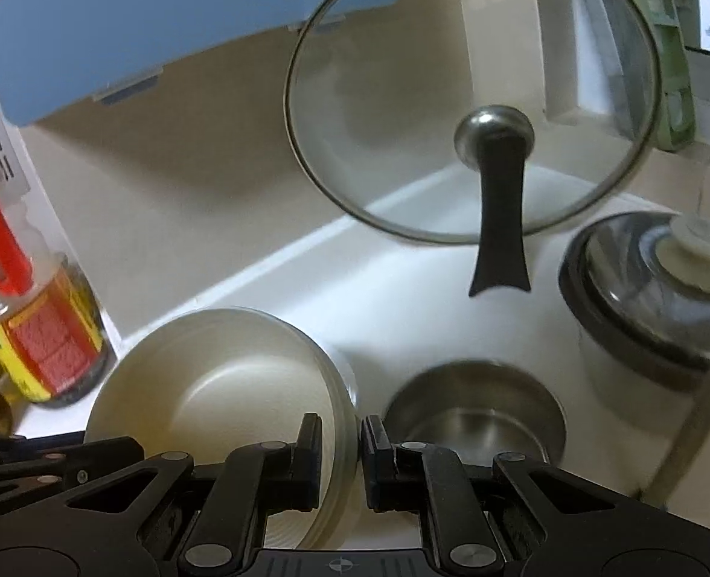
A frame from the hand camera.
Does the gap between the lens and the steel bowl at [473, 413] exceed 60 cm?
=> no
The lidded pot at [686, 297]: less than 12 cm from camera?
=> no
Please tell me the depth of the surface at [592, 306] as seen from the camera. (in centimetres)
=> 24.8 cm
